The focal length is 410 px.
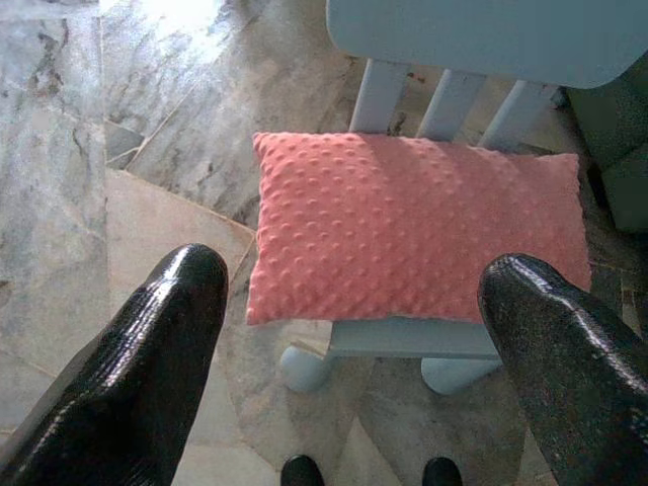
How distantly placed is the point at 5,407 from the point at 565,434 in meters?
0.805

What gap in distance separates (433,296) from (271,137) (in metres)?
0.269

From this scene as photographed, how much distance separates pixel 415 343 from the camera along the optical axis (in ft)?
1.533

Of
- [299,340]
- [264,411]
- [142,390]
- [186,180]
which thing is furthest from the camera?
[186,180]

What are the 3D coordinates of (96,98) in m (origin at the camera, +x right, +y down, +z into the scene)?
(-0.494, -0.313, 0.865)

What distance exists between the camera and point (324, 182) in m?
0.455

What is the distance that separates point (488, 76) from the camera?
441 millimetres

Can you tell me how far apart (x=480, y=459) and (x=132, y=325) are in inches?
31.04

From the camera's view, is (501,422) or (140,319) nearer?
(140,319)

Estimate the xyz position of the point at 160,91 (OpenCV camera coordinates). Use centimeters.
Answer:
(-37.0, -34.0, 89.8)

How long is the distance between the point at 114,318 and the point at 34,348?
759 mm

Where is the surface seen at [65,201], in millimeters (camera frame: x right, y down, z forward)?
(-497, -83, 769)

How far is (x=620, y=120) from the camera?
850mm

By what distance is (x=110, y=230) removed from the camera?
2.502 feet

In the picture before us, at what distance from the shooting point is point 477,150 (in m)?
0.503

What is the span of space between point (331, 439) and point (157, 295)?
683 mm

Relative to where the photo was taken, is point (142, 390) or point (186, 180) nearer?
point (142, 390)

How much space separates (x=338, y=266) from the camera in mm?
427

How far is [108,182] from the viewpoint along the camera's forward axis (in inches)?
31.42

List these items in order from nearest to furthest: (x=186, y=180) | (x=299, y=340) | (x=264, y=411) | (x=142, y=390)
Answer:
(x=142, y=390), (x=299, y=340), (x=264, y=411), (x=186, y=180)

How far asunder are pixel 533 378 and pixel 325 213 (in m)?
0.369

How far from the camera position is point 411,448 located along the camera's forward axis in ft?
2.280

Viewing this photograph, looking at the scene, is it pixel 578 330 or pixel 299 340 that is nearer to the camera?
pixel 578 330
